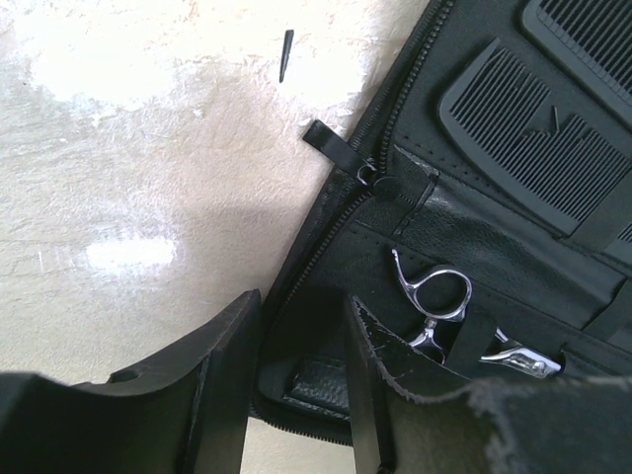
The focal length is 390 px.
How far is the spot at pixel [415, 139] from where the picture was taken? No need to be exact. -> around 0.13 m
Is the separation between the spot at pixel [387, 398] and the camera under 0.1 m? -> yes
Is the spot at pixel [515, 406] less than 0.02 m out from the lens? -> no
